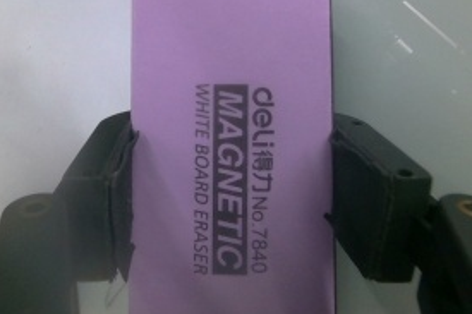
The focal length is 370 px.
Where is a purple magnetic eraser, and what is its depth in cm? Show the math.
Position in the image: (234, 256)
Opposite edges: (139, 140), (328, 140)
Size in the image = 328 − 139 = 189 px
True size ≈ 4.5 cm
Distance from the camera = focal length × true size ÷ size in the image = 370 × 4.5 ÷ 189 = 8.8 cm
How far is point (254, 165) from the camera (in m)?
0.089
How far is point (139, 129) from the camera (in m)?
0.092
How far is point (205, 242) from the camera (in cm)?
8.9
